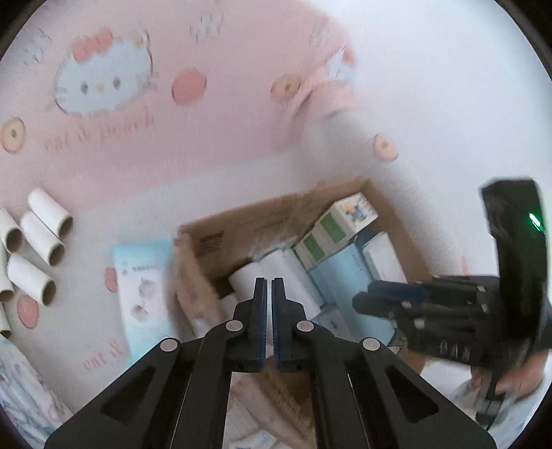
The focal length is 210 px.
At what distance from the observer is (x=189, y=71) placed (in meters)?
0.275

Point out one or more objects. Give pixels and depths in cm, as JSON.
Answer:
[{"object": "flat pale-blue packet", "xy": [143, 294], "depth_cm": 20.6}]

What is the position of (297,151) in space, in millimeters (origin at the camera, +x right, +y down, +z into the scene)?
(59, -182, 474)

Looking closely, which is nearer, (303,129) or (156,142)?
(156,142)

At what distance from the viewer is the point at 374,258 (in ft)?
0.851

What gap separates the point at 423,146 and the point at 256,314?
484mm

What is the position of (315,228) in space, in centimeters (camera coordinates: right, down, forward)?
(6.2, 0.0, 30.3)

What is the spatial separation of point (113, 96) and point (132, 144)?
0.321ft

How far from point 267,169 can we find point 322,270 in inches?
10.58

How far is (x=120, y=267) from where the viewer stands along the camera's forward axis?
21.1 cm

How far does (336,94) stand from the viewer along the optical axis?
1.170 feet

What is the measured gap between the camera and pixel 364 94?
361mm

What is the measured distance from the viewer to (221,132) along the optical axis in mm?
388

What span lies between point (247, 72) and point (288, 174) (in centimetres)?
24.7

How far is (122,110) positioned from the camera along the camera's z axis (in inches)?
9.68

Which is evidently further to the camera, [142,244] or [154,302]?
[142,244]

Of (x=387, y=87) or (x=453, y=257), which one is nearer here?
(x=453, y=257)

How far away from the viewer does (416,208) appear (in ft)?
0.961
